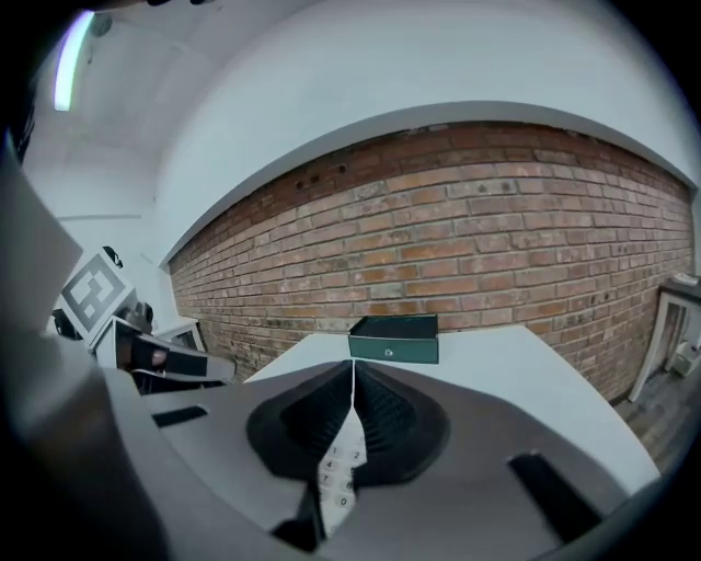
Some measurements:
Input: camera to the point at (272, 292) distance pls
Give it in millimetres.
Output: Close to 753 millimetres.
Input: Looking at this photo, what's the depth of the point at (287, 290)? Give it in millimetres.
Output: Estimated at 715 millimetres.
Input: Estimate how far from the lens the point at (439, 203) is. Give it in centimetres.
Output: Around 45.8 centimetres.
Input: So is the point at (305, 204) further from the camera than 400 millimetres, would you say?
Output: Yes
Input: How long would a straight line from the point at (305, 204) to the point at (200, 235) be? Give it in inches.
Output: ~40.8 inches
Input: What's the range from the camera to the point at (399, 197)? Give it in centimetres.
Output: It's about 49.9 centimetres away.
